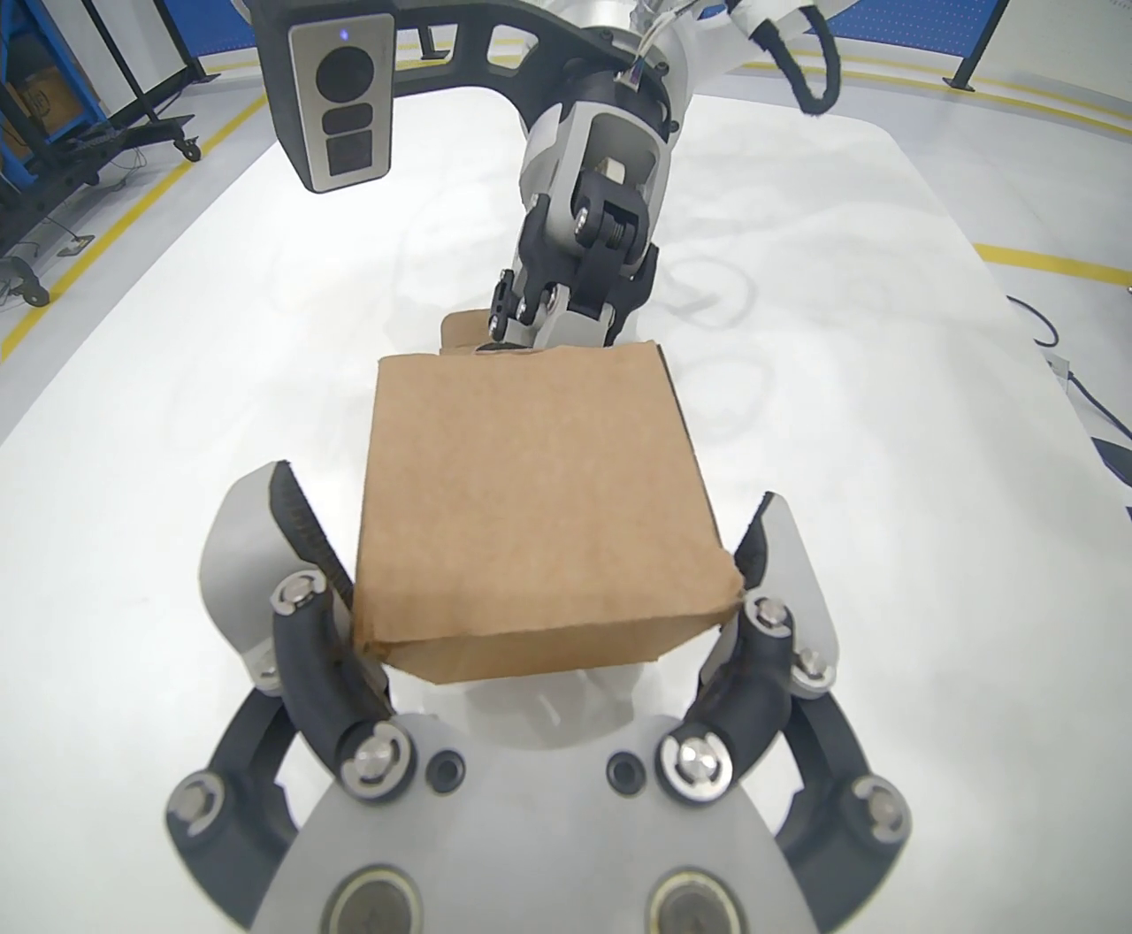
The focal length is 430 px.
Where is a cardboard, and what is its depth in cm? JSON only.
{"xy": [540, 526], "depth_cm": 8.9}
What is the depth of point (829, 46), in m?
0.15
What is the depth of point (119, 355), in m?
0.23
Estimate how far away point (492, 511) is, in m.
0.09
